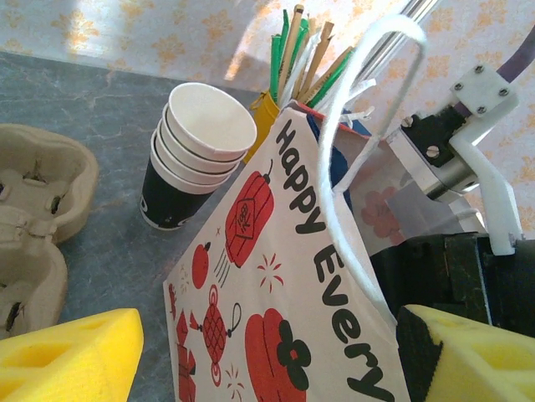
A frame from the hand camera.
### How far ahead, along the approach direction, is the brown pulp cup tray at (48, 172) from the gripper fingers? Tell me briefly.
The brown pulp cup tray is 231 mm ahead.

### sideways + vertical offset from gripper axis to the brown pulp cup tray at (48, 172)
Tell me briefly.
You'd move 217 mm left and 42 mm down.

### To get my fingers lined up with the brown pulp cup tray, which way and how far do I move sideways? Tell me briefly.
Probably 217 mm left.

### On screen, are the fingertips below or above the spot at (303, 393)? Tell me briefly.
In the camera image, the fingertips are above the spot at (303, 393).

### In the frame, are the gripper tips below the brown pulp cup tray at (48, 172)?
Yes.

